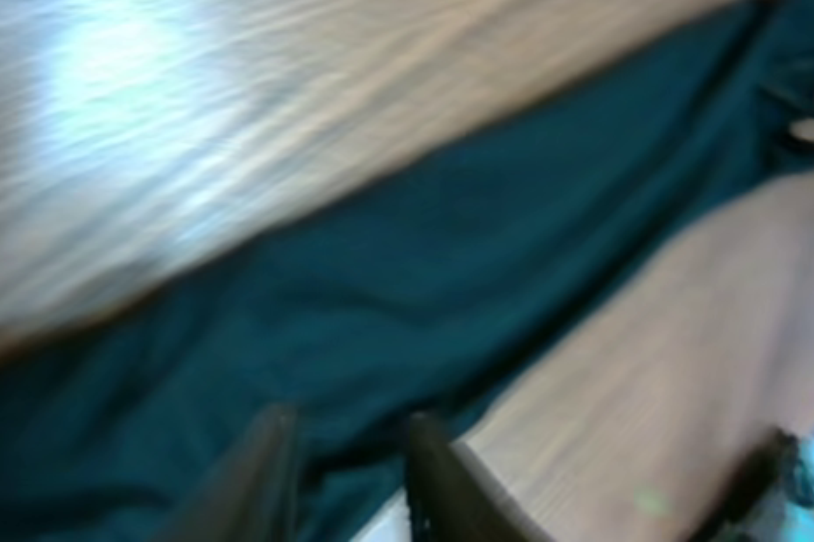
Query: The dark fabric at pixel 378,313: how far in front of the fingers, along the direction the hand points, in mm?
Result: The axial distance from the jaws to the dark fabric at pixel 378,313 is 165 mm.
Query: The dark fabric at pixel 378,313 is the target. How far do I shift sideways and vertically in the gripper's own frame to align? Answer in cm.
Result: To center the dark fabric at pixel 378,313 on the tool axis, the gripper moves 1.2 cm to the right and 9.1 cm down.
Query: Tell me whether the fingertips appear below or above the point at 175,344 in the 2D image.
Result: The fingertips appear below the point at 175,344 in the 2D image.
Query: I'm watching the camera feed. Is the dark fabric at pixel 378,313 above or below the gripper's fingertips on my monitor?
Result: In the photo, the dark fabric at pixel 378,313 is above the gripper's fingertips.
